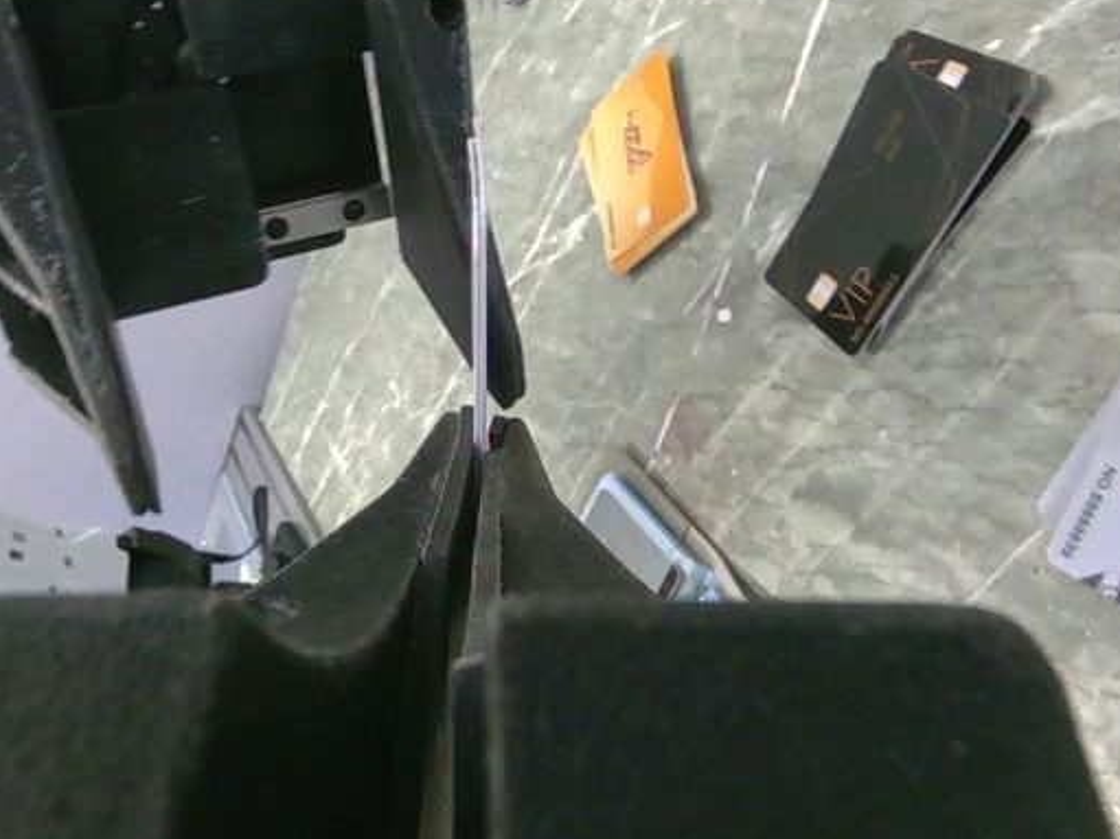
A person stands opposite the camera, facing it. Is 'reach right from the black card at column 919, row 143' the right advice for getting the orange card at column 636, row 165?
yes
Tap the orange card at column 636, row 165 on its right side, camera view. Does the orange card at column 636, row 165 end up closer or farther, relative to the black card at column 919, row 143?
farther
